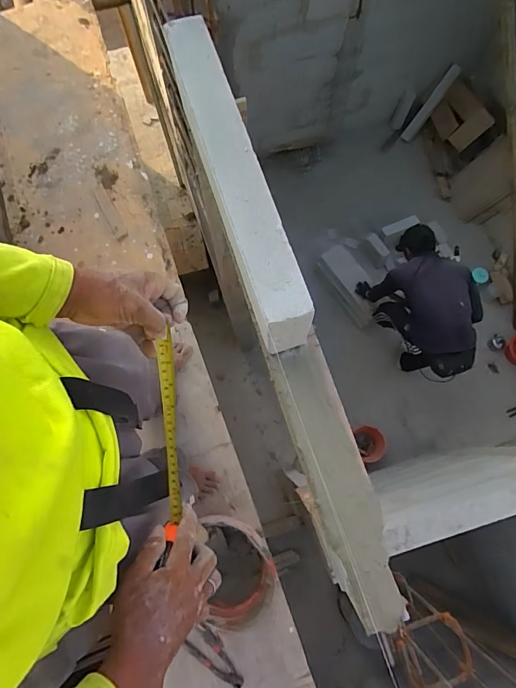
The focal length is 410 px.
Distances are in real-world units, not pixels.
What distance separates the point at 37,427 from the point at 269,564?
33.94 inches

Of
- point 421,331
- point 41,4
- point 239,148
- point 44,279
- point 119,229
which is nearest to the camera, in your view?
point 44,279

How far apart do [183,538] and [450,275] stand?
87.23 inches

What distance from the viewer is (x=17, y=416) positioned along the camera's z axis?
26.1cm

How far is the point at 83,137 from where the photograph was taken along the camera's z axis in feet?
5.095

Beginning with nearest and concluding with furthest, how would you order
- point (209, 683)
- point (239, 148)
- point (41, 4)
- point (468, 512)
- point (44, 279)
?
1. point (44, 279)
2. point (239, 148)
3. point (209, 683)
4. point (468, 512)
5. point (41, 4)

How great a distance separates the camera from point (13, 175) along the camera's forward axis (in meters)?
1.532

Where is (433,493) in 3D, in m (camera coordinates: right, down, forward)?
(0.675, 0.574, 1.590)

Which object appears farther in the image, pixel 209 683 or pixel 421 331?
pixel 421 331

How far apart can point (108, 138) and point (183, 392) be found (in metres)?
1.012

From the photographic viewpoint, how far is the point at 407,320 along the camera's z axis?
2.489 m

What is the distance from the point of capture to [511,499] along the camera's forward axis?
1.305m

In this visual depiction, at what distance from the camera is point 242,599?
107.5 centimetres

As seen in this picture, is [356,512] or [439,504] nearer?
[356,512]

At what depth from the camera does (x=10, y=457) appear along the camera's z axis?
24.0cm

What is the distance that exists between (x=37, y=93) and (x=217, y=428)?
155.2 centimetres

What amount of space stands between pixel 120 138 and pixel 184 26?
3.080 feet

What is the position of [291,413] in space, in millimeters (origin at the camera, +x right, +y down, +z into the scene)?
(59, 124, 736)

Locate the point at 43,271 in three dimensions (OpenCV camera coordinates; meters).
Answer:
(-0.195, -0.066, 0.376)

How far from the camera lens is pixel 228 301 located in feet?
6.971

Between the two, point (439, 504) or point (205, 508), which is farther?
point (439, 504)

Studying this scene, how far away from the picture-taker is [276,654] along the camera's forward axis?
1.051 m

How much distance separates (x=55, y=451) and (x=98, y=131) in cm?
162.9
